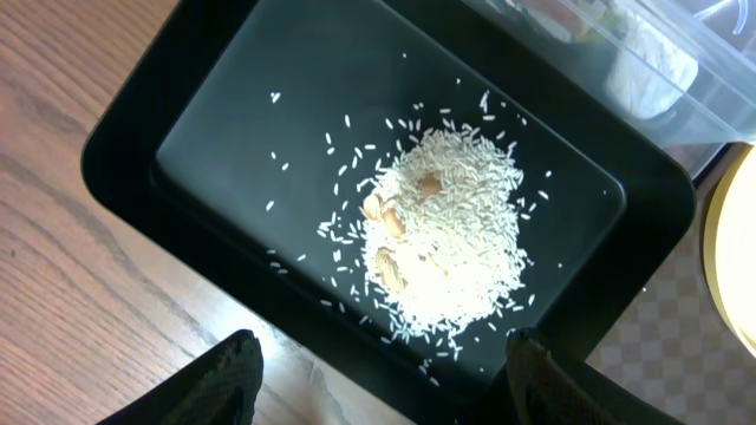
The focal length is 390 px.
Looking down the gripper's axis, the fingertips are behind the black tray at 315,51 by 169 mm.
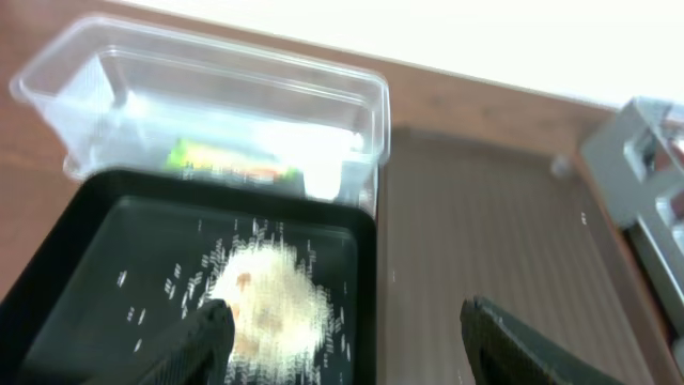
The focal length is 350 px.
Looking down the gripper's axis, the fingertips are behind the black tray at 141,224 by 213 mm.
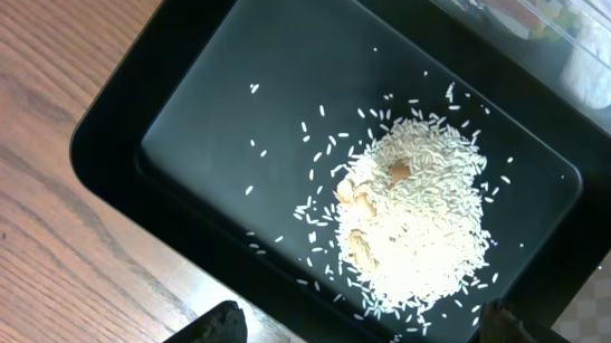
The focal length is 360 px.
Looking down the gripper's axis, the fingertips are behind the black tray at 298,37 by 171 mm.
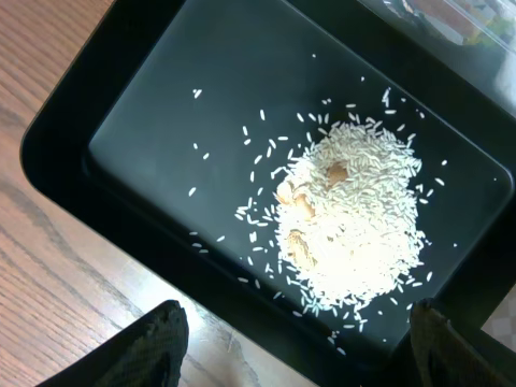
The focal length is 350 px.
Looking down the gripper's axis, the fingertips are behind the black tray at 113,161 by 142 mm.
